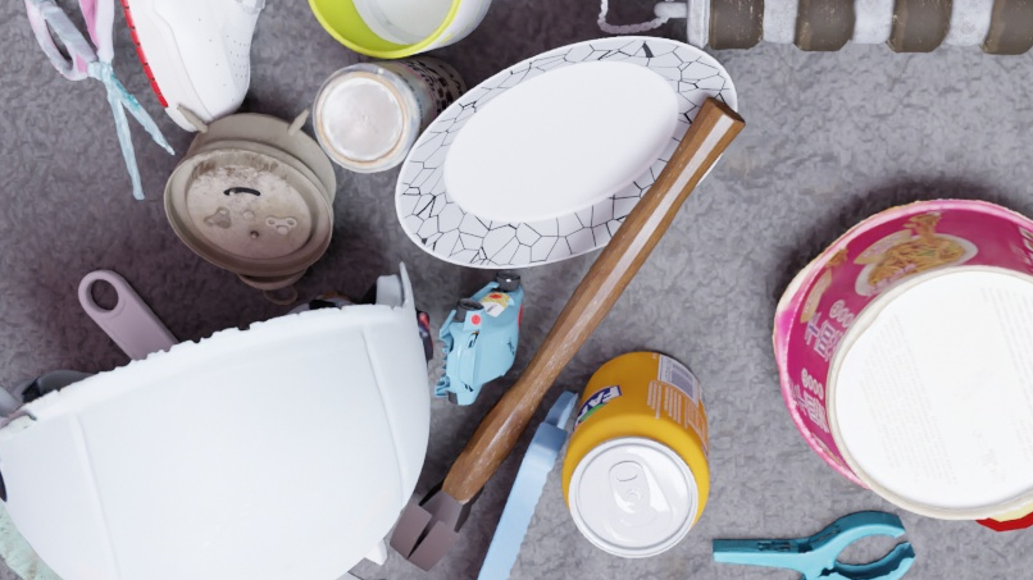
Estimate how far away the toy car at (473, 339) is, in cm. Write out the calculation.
Edge pixels: (485, 285), (471, 404)
Real span across the line of sight ≈ 6.9 cm
Span in pixels = √((485 − 471)² + (404 − 285)²) = 120 px
Focal length ≈ 1180 px
Depth = focal length × real span / span in pixels = 1180 × 6.9 / 120 = 67.8 cm
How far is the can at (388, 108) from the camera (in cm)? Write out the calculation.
Edge pixels: (317, 92), (464, 92)
Real span across the line of sight ≈ 7.9 cm
Span in pixels = 464 − 317 = 147 px
Depth = focal length × real span / span in pixels = 1180 × 7.9 / 147 = 63.4 cm
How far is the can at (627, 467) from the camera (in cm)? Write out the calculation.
Edge pixels: (635, 351), (635, 557)
Real span across the line of sight ≈ 11.8 cm
Span in pixels = 557 − 351 = 206 px
Depth = focal length × real span / span in pixels = 1180 × 11.8 / 206 = 67.6 cm
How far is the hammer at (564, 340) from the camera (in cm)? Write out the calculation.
Edge pixels: (722, 104), (406, 561)
Real span across the line of sight ≈ 31.2 cm
Span in pixels = √((722 − 406)² + (561 − 104)²) = 556 px
Depth = focal length × real span / span in pixels = 1180 × 31.2 / 556 = 66.2 cm
